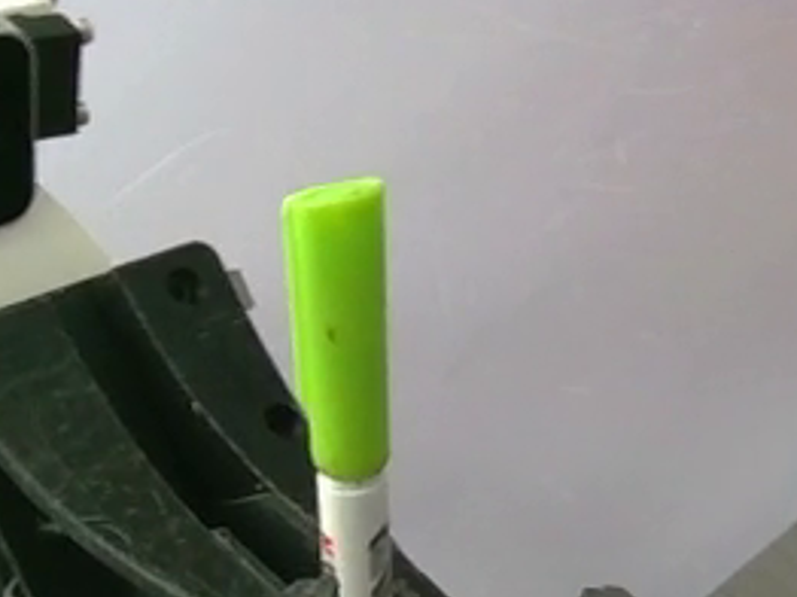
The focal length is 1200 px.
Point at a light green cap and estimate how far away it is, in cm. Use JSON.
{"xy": [330, 223], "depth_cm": 14.5}
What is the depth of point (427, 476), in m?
0.819
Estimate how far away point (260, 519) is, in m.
0.211
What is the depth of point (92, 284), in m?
0.224
